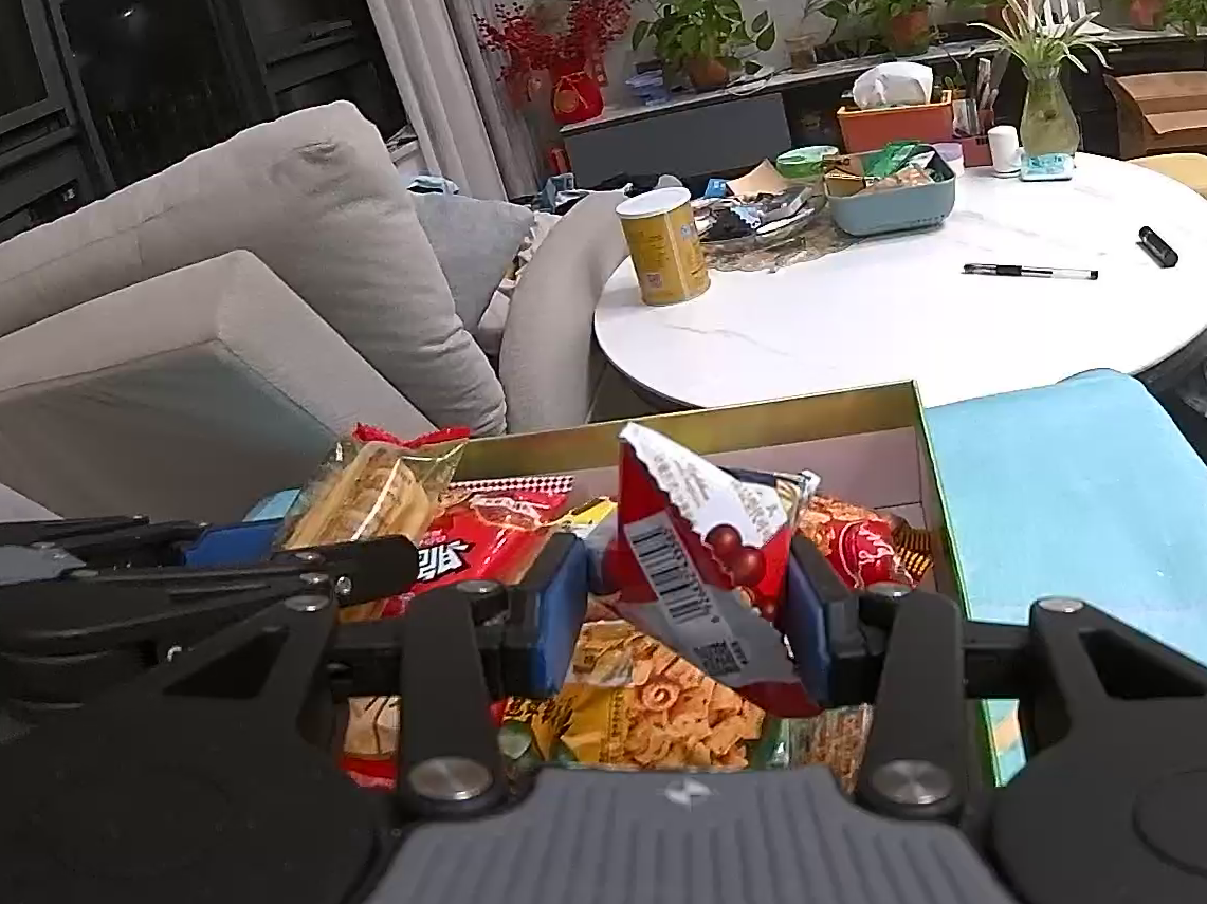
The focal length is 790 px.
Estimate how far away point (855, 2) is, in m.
2.096
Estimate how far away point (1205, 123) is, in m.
1.631
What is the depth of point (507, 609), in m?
0.102
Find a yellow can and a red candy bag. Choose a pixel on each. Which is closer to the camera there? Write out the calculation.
Yellow can: pixel (658, 222), depth ≈ 85.2 cm
Red candy bag: pixel (699, 551), depth ≈ 11.9 cm
Comparison: 11.9 < 85.2
Closer to the camera: red candy bag
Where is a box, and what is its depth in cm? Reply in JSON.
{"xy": [1169, 112], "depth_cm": 168.8}
